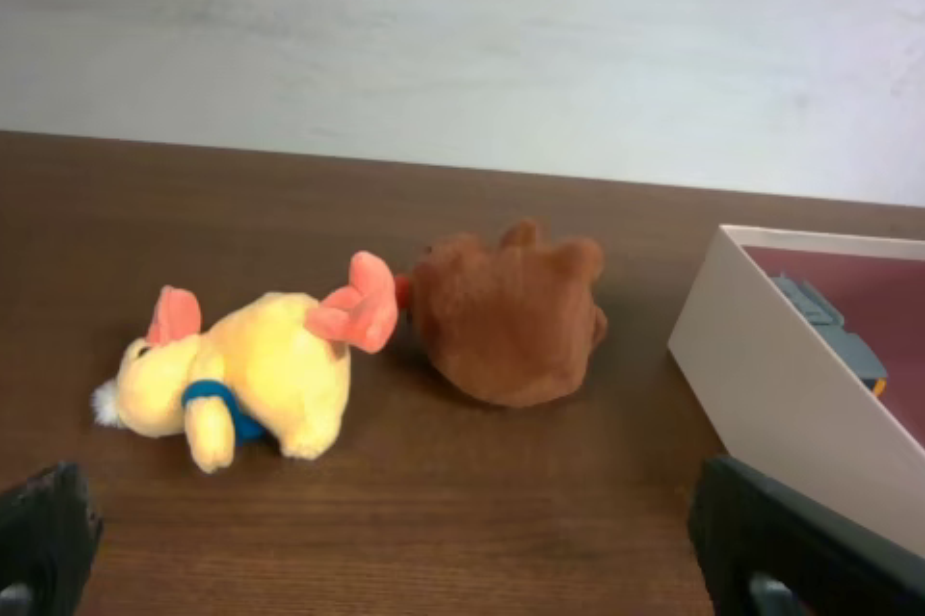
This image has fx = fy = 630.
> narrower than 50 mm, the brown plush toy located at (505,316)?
No
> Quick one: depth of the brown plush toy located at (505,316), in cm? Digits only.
32.6
